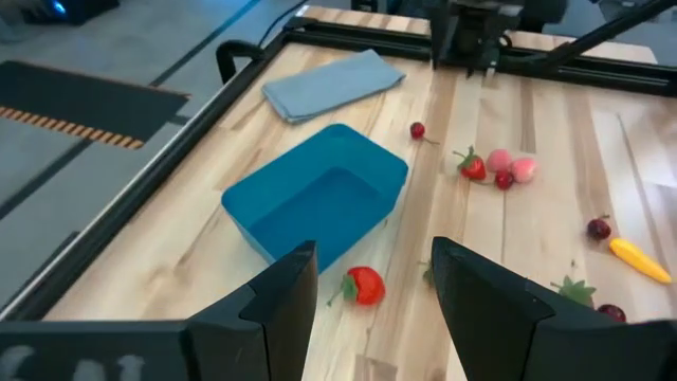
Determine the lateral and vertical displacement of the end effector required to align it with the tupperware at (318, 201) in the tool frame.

Go 41mm to the left and 106mm down.

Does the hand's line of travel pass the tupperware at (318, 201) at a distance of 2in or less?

No.

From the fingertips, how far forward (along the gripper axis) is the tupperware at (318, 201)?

It's 319mm.

